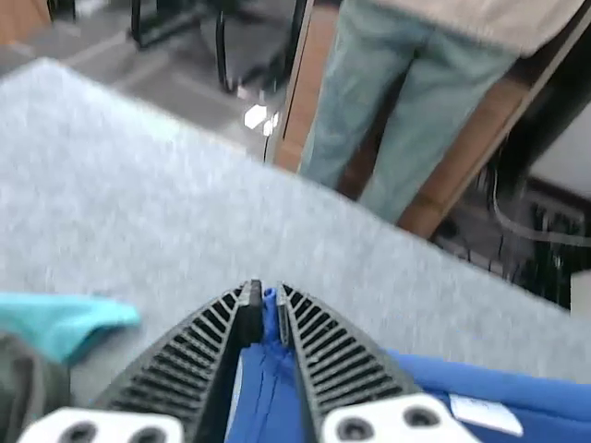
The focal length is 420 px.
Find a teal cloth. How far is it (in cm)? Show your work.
Location: (62, 327)
Edge pixels: (67, 364), (70, 295)
Apparent span = √((70 - 67)² + (364 - 295)²) = 69 px
Actual span ≈ 4.9 cm
Depth = focal length × actual span / apparent span = 420 × 4.9 / 69 = 29.8 cm
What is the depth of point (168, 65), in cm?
174.9
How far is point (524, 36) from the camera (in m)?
0.669
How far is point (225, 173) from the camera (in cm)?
41.3
